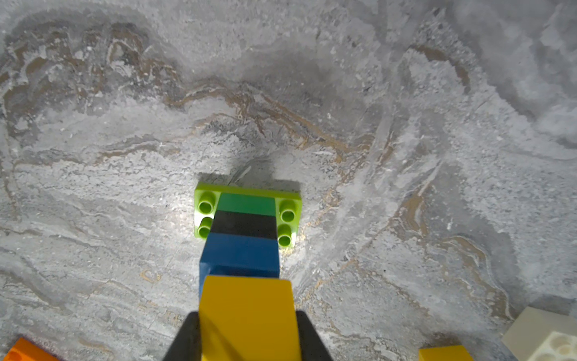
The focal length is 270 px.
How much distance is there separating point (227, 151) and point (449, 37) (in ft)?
0.411

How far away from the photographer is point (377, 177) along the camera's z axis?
16.9 cm

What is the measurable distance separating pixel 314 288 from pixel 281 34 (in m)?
0.154

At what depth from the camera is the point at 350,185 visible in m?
0.169

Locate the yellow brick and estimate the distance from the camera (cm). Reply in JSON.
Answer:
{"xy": [246, 296], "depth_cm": 8.8}

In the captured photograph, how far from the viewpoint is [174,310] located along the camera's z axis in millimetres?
194

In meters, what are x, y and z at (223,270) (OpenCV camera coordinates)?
(-0.026, 0.033, 0.104)

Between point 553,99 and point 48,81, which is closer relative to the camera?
point 48,81

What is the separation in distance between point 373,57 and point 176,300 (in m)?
0.195

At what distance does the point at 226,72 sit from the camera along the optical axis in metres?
0.138

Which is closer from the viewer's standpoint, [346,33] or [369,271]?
[346,33]

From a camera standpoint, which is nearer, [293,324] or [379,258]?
[293,324]

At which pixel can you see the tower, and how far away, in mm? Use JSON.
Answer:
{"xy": [238, 251], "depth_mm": 112}

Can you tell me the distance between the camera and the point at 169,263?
179 mm

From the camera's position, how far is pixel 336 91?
0.148m

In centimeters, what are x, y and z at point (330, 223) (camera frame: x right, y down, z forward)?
(2.5, 2.5, 17.8)

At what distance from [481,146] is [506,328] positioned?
0.453 feet

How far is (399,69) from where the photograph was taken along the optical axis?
5.81 inches

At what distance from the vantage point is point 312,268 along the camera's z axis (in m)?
0.190
